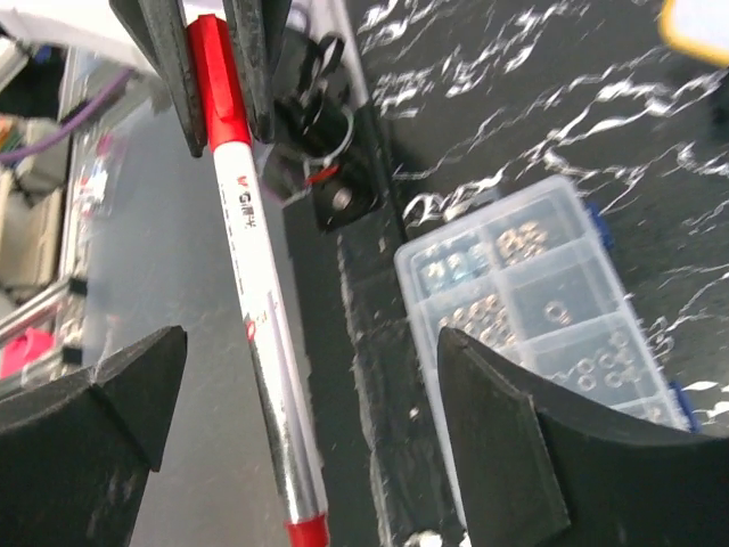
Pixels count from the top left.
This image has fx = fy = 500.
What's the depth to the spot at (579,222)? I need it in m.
0.323 m
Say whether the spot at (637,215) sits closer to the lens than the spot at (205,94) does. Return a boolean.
False
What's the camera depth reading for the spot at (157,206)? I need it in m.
0.674 m
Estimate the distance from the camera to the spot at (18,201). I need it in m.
2.151 m
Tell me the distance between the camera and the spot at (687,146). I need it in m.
0.342 m
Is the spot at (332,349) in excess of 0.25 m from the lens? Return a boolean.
True
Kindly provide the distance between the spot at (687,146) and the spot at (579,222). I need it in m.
0.097 m
